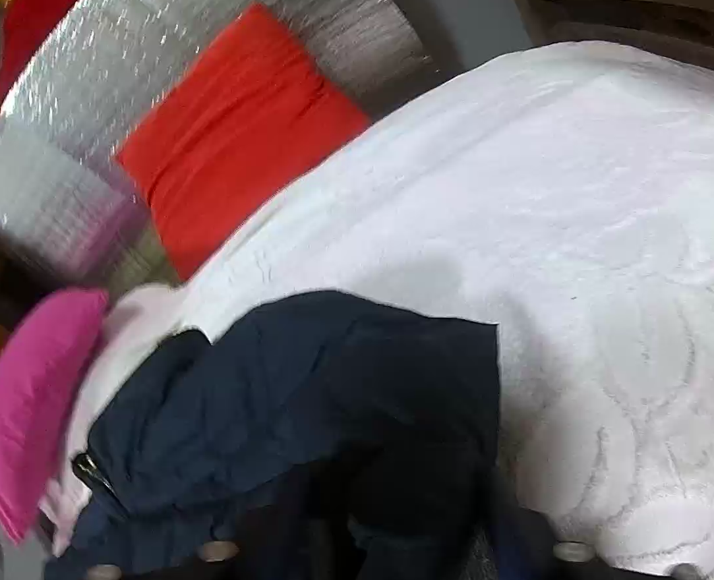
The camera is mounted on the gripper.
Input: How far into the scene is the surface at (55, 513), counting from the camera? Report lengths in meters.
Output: ~0.486 m
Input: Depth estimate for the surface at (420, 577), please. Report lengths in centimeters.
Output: ~8.7 cm
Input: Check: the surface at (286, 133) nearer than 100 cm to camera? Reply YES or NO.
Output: YES
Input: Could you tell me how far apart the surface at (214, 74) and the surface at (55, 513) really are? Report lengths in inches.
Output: ~31.9 in
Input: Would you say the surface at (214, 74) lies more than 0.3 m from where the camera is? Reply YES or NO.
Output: YES
